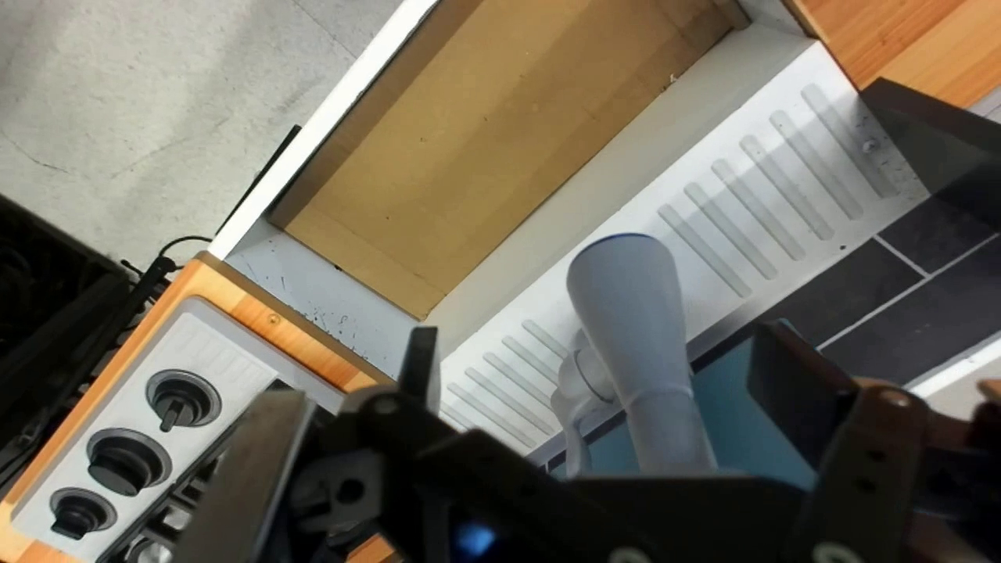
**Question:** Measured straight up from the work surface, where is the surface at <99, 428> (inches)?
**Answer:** approximately 0.8 inches

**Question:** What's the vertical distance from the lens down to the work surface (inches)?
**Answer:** approximately 12.0 inches

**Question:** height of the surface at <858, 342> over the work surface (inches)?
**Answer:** approximately 2.5 inches

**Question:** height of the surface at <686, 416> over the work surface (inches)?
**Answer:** approximately 4.3 inches

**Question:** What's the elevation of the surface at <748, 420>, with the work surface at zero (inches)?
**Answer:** approximately 4.0 inches

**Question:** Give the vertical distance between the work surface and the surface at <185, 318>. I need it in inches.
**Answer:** approximately 0.6 inches

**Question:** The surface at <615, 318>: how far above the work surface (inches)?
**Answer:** approximately 2.0 inches

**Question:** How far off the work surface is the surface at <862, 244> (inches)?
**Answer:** approximately 0.0 inches

